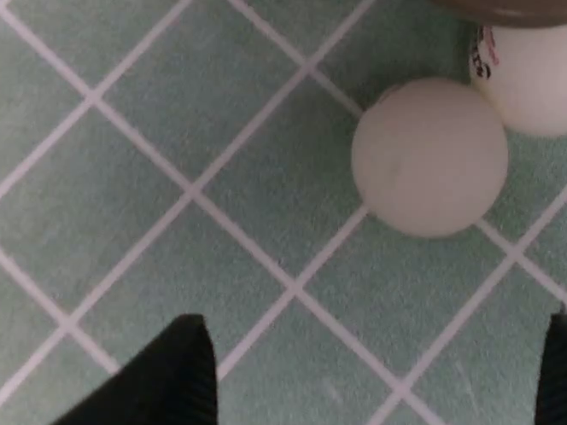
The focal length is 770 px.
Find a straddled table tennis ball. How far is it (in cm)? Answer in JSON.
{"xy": [430, 146], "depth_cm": 18.8}
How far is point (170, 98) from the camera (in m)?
0.23
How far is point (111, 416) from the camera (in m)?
0.09
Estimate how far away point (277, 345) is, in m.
0.21
